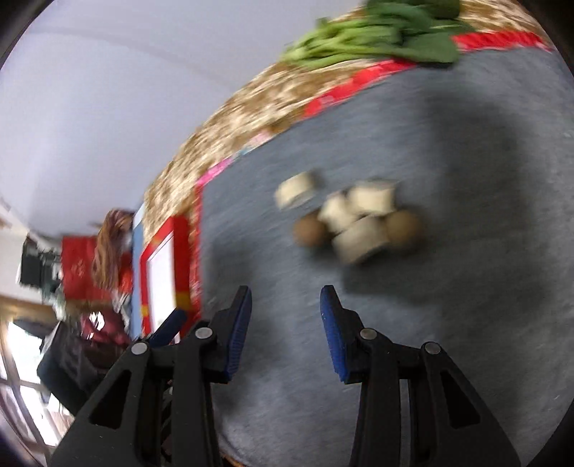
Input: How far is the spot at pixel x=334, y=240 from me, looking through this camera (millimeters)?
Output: 143 millimeters
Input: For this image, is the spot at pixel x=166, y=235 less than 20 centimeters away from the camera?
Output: no
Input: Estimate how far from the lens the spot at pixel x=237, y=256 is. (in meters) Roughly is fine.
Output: 0.20 meters
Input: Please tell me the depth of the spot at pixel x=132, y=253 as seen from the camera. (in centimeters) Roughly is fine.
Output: 69 centimeters
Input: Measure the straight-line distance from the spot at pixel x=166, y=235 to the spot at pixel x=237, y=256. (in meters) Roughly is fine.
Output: 0.21 meters
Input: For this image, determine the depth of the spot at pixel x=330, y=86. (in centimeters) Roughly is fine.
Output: 15 centimeters
